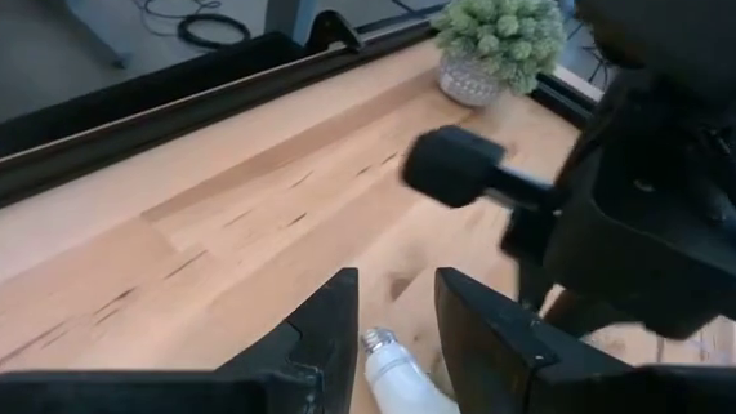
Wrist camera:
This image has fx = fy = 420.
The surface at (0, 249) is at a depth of 24.1 cm.
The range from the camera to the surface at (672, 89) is 14.8 cm.
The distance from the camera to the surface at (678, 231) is 12.8 cm.
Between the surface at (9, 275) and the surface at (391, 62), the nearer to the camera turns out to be the surface at (9, 275).
